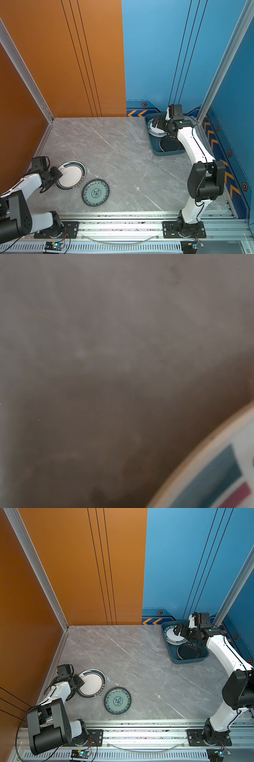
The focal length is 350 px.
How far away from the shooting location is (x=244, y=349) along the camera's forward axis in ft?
0.331

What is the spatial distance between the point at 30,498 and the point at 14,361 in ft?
0.112

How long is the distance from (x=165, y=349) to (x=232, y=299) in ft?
0.079

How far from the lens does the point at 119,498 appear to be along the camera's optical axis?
0.104 meters

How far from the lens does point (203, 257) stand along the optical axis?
9.4cm

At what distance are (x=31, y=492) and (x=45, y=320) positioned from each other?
0.042 metres

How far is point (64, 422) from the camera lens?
0.098 metres

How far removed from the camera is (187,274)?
0.310 ft

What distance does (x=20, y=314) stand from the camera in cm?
9.2

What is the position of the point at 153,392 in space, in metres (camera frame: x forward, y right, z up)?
(0.100, 0.008, -0.002)

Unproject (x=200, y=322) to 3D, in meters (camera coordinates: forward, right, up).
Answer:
(0.098, 0.021, 0.016)

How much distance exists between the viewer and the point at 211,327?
0.323 ft

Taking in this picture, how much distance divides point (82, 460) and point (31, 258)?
5.1 cm

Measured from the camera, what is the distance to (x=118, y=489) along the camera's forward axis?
104mm

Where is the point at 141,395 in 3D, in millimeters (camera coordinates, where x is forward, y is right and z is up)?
(99, 5, -3)

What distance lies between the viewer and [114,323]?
0.095 metres
